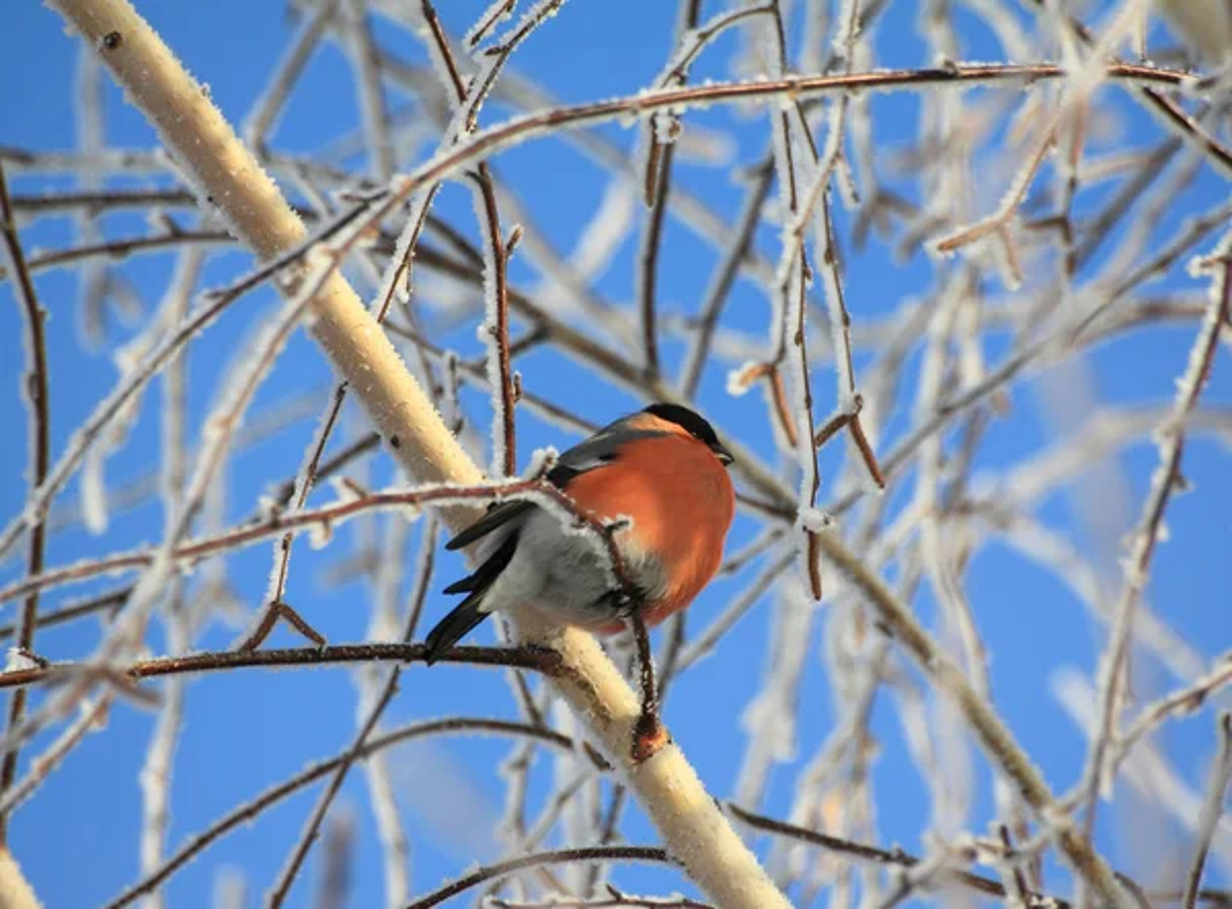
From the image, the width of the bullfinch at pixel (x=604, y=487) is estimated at 0.08 m.
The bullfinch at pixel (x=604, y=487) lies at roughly 0.89 m from the camera.
